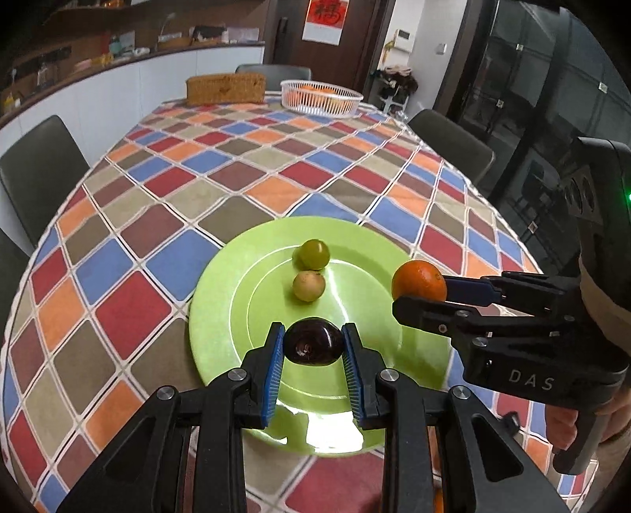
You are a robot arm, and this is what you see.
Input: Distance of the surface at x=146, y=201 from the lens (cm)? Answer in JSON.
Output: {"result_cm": 26.5}
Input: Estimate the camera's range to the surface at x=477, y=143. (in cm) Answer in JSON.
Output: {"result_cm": 49.5}
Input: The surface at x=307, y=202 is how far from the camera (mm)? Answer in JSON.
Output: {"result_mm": 307}
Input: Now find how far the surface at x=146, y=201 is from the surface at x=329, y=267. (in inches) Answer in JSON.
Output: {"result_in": 10.3}
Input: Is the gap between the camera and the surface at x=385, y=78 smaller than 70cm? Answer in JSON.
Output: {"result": false}
